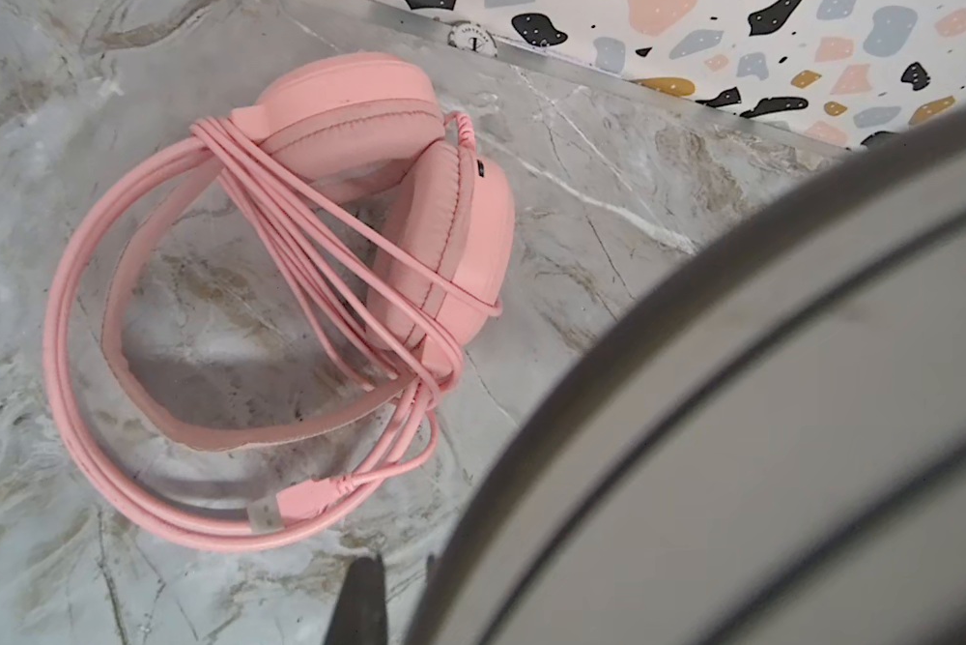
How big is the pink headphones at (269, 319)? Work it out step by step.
Real size ≈ 21.4 cm
Edges: (72, 455), (496, 164)
Size in pixels = √((496 - 72)² + (455 - 164)²) = 514 px
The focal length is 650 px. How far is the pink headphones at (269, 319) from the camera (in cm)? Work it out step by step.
Distance = focal length · real size / size in pixels = 650 · 21.4 / 514 = 27.1 cm
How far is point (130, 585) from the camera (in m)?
0.274
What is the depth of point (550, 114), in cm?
47.4
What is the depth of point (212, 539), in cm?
26.7
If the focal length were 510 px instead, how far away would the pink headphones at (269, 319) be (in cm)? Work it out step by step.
Distance = focal length · real size / size in pixels = 510 · 21.4 / 514 = 21.2 cm
